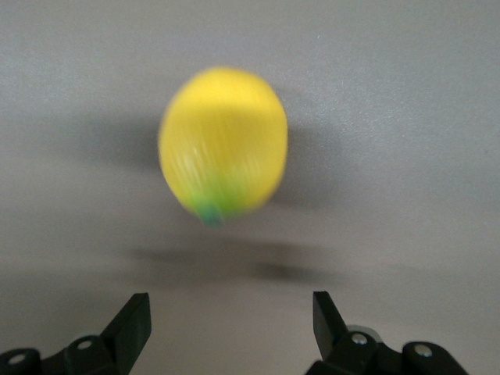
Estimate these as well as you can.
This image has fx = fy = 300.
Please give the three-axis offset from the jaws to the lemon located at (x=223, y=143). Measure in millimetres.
left by 2mm, up by 83mm, back by 17mm
